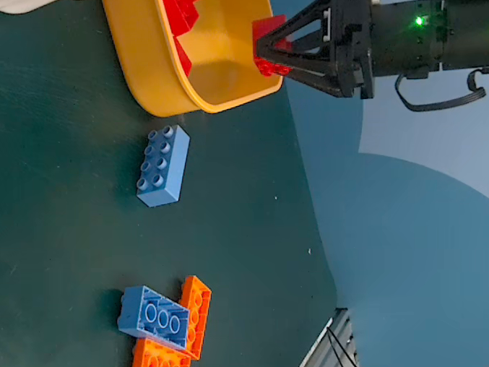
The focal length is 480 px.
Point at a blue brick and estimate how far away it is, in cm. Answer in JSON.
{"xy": [165, 155], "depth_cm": 41.0}
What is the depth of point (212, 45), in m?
0.556
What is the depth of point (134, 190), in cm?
40.5
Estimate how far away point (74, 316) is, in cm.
33.2
